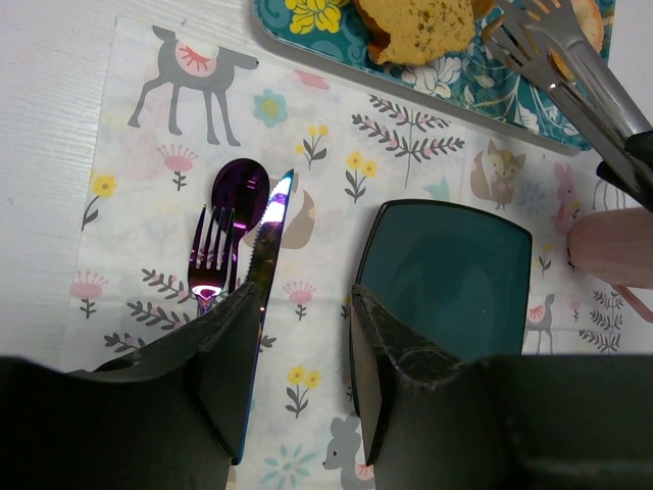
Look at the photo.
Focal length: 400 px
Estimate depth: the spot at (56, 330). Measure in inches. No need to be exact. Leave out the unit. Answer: 10
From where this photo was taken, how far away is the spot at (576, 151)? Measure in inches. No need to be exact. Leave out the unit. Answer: 17
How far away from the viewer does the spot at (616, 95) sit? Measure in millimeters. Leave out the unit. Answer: 276
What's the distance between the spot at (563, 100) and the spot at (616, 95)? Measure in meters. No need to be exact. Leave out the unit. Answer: 0.03
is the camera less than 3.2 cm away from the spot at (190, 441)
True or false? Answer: false
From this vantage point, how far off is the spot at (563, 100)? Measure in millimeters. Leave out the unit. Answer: 301
